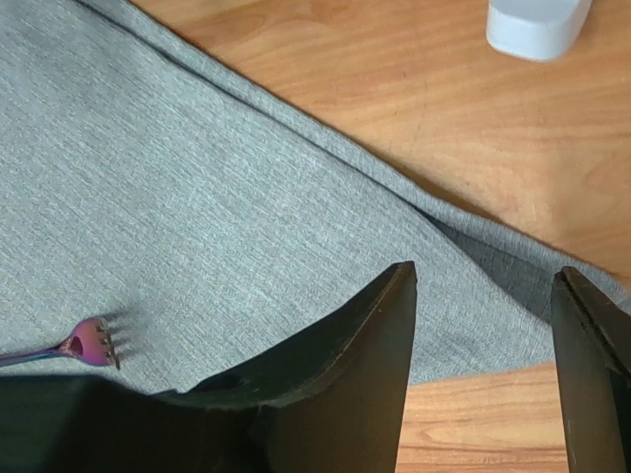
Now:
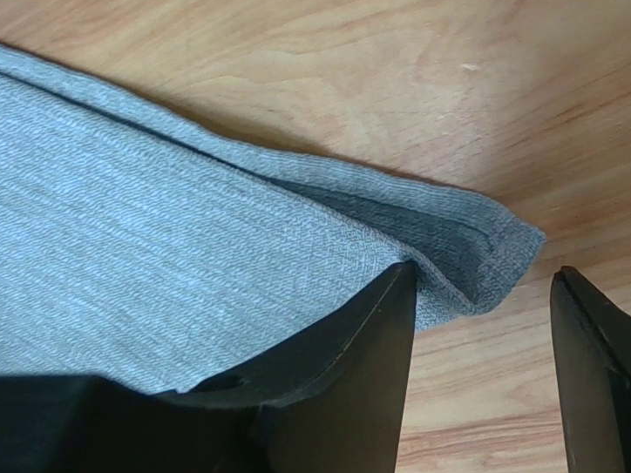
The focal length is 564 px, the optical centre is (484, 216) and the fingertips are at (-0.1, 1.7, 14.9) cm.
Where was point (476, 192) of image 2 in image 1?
[602, 270]
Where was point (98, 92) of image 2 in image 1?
[339, 144]
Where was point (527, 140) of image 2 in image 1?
out of view
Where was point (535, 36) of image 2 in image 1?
out of view
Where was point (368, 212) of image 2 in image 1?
[519, 273]
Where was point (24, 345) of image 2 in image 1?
[197, 317]
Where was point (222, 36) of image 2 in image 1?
[447, 126]
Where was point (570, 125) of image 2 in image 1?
out of view
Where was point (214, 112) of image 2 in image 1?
[424, 176]
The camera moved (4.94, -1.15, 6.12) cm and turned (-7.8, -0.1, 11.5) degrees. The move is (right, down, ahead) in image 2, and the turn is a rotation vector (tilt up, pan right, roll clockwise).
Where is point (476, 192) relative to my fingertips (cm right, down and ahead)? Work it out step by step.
Same point in image 1: (602, 270)
Lens distortion: small
With the camera's turn undone = (602, 270) rotated by (7.8, 0.1, -11.5) degrees = (604, 169)
Parallax in x = 604 - 476 = 128 px
Pixels from centre = 604 - 484 = 120 px
Depth = (focal length * move right - pixels from centre * move ahead) / parallax = (564 * 4.94 - 120 * 6.12) / 128 = (2786.16 - 734.4) / 128 = 2051.76 / 128 = 16.0 cm
Right of the camera = (x - centre x) * depth / focal length = (476 - 484) * 16.0 / 564 = -0.2 cm
Down from the camera = (y - centre y) * depth / focal length = (192 - 216) * 16.0 / 564 = -0.7 cm
From the fingertips = (right, down, depth) - fingertips = (-0.2, -0.7, 16.0) - (-0.1, 1.7, 14.9) = (-0.1, -2.4, 1.1) cm
Would the fingertips close on that exact spot? no
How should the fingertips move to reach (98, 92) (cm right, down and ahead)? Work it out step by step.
Same point in image 1: (339, 144)
Lens distortion: small
With the camera's turn undone = (339, 144) rotated by (7.8, 0.1, -11.5) degrees = (317, 96)
Parallax in x = 317 - 98 = 219 px
Pixels from centre = 317 - 484 = -167 px
Depth = (focal length * move right - pixels from centre * move ahead) / parallax = (564 * 4.94 - (-167) * 6.12) / 219 = (2786.16 - (-1022.04)) / 219 = 3808.2 / 219 = 17.4 cm
Right of the camera: about -12.1 cm
Down from the camera: about -3.9 cm
From the fingertips = (right, down, depth) - fingertips = (-12.1, -3.9, 17.4) - (-0.1, 1.7, 14.9) = (-12.0, -5.6, 2.5) cm
Would the fingertips close on that exact spot? no
